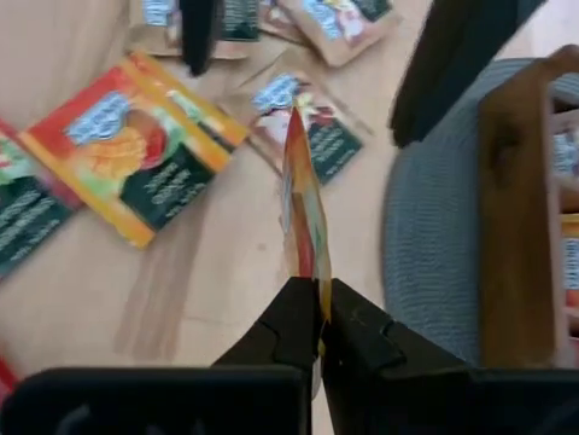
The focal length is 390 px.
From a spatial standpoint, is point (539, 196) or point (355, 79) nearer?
point (539, 196)

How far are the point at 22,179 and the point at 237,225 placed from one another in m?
0.099

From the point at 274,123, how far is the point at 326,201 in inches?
2.05

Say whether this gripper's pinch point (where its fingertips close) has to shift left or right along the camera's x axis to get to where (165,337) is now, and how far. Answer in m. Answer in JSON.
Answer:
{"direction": "left", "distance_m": 0.062}

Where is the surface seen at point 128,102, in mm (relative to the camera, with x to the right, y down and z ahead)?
(-79, -56, 188)

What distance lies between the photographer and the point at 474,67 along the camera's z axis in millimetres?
88

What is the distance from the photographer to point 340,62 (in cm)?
25.3

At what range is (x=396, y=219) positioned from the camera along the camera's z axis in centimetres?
23.6

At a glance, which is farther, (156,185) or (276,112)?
(276,112)

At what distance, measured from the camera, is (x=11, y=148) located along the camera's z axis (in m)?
0.169

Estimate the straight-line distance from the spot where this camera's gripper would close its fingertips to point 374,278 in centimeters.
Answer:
11.9

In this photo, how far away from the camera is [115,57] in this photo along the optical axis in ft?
0.670

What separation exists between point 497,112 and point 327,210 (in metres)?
0.149

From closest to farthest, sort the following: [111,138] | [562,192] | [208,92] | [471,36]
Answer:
[471,36]
[111,138]
[208,92]
[562,192]

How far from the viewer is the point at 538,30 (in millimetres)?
347

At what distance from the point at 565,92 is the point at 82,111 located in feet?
0.974

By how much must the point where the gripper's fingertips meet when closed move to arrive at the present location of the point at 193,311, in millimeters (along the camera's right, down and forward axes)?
(-51, 24, 72)

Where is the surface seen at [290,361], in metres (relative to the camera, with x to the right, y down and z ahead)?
(0.000, 0.022, 0.060)

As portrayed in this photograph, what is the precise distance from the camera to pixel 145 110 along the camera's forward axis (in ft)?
0.623

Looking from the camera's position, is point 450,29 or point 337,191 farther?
point 337,191

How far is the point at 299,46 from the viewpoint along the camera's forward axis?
0.821ft

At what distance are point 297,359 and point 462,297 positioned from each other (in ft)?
0.667

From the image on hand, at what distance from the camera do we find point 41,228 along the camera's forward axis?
164 millimetres

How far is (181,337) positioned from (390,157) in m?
0.162

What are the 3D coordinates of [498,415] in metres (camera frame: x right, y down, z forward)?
(0.020, 0.019, 0.037)

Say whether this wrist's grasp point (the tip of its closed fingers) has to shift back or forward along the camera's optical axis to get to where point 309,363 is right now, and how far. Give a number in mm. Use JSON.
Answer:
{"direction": "back", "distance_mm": 48}

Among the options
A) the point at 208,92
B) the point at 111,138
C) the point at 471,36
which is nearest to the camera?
the point at 471,36
